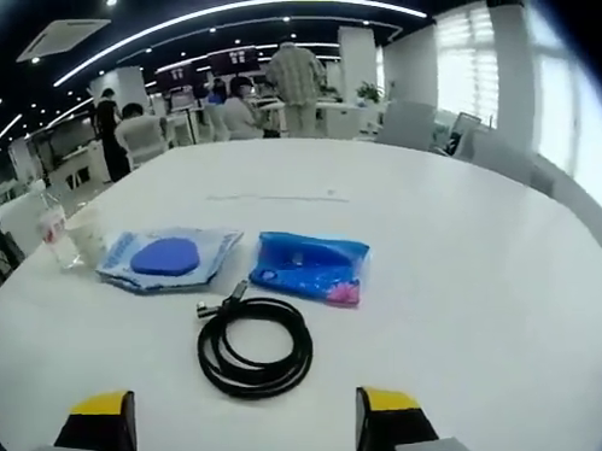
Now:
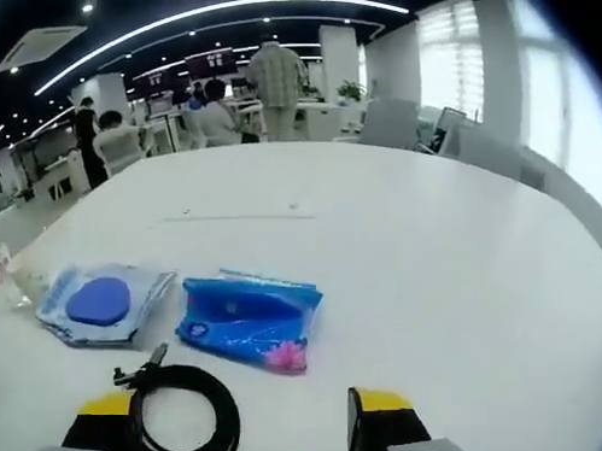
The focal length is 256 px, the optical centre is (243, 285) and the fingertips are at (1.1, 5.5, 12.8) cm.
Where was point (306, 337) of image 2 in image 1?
[358, 278]
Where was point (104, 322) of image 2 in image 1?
[175, 272]
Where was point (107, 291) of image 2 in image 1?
[174, 248]
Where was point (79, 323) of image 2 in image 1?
[145, 275]
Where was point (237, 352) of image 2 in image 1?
[303, 290]
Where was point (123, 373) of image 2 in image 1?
[205, 307]
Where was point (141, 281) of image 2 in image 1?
[208, 240]
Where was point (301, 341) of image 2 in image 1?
[354, 282]
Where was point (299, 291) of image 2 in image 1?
[351, 244]
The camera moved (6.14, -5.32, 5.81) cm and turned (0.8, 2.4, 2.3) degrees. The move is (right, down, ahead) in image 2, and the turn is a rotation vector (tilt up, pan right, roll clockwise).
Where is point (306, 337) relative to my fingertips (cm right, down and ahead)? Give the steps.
Same point in image 1: (358, 278)
Lens distortion: small
Without the rotation = (358, 278) rotated by (-0.8, -2.4, -2.3) degrees = (345, 277)
Disparity in y = 277 − 337 = -60 px
Pixels from centre = 277 − 285 = -8 px
Depth = (focal length × move down − pixels from centre × move ahead) ÷ disparity = (256 × (-5.32) − (-8) × 5.81) ÷ (-60) = (-1361.92 − (-46.48)) ÷ (-60) = -1315.44 ÷ (-60) = 21.9 cm
Right of the camera ≈ 5.6 cm
Down from the camera ≈ 4.6 cm
Offset = (right, down, depth) − fingertips = (5.6, 4.6, 21.9) − (1.1, 5.5, 12.8) = (4.5, -0.9, 9.1) cm
If I closed now, would that point be between the fingertips? no
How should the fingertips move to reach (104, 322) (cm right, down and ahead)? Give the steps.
Same point in image 1: (175, 272)
Lens distortion: too large to triangulate
Estimated depth ≈ 26.8 cm
Right of the camera ≈ -16.4 cm
Down from the camera ≈ 4.4 cm
Offset = (right, down, depth) − fingertips = (-16.4, 4.4, 26.8) − (1.1, 5.5, 12.8) = (-17.5, -1.1, 14.0) cm
If I closed now, would that point be between the fingertips? no
